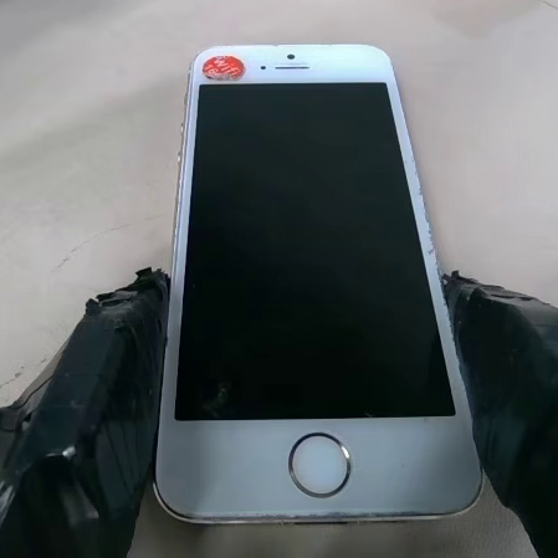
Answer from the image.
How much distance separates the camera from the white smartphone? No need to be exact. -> about 11 centimeters
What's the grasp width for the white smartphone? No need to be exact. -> about 5 centimeters
